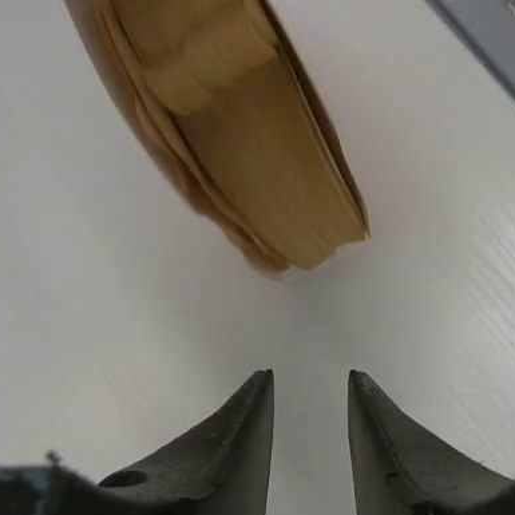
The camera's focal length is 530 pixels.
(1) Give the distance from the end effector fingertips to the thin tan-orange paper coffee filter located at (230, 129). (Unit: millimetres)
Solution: It measures 103 millimetres.
